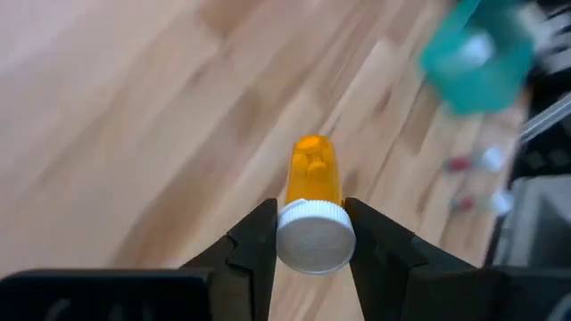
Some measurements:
Q: Guess how far the orange bottle at pixel (311, 169) is from the lens. Answer in cm. Leave out the unit.
A: 11.2
Q: What distance separates point (535, 200) from the camera? Answer in cm. Leave out the unit.
A: 215.2
Q: Could you estimate how far point (287, 137) is from the camera? Answer in cm. Leave out the unit.
A: 29.8
